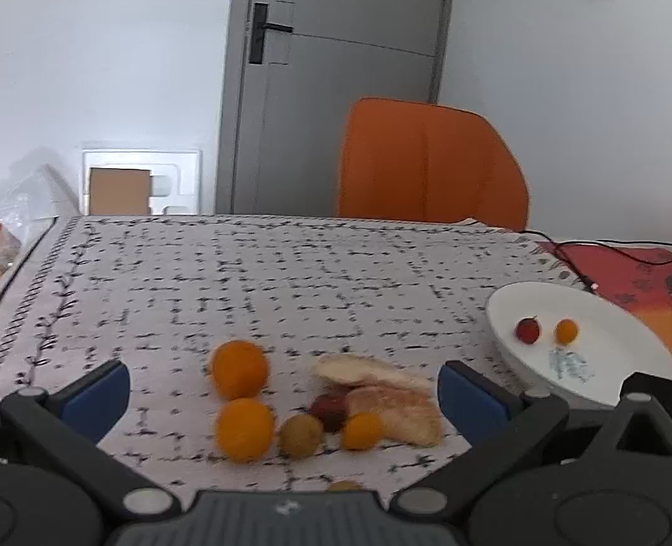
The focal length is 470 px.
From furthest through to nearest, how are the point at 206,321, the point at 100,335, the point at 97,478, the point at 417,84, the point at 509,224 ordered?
the point at 417,84
the point at 509,224
the point at 206,321
the point at 100,335
the point at 97,478

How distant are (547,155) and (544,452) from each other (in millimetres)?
1404

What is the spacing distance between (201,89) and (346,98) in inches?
22.30

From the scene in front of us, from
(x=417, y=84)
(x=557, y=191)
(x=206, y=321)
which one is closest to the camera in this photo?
(x=206, y=321)

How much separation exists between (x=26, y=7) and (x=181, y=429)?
1.768m

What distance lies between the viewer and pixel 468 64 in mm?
1630

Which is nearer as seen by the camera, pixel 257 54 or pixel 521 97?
pixel 521 97

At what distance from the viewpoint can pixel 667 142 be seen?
2.831 feet

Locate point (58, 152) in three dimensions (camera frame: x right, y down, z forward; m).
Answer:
(-1.055, -0.460, 1.523)

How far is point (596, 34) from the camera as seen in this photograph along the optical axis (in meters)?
1.019

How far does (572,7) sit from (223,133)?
4.291 feet

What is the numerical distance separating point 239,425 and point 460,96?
1.733 metres

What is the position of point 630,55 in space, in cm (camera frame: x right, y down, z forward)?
(76.6, -53.2, 92.4)

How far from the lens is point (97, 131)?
1545mm

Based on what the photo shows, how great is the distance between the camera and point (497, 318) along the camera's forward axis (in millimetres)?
413

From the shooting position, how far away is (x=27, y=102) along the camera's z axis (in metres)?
1.400

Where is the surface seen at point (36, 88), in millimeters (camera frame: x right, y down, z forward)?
(-1108, -689, 1390)

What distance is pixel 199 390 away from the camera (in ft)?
1.024

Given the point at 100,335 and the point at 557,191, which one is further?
the point at 557,191

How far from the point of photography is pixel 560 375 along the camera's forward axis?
382mm

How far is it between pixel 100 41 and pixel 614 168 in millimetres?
1715

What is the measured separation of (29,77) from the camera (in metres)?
1.363

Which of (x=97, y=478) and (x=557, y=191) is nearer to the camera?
(x=97, y=478)
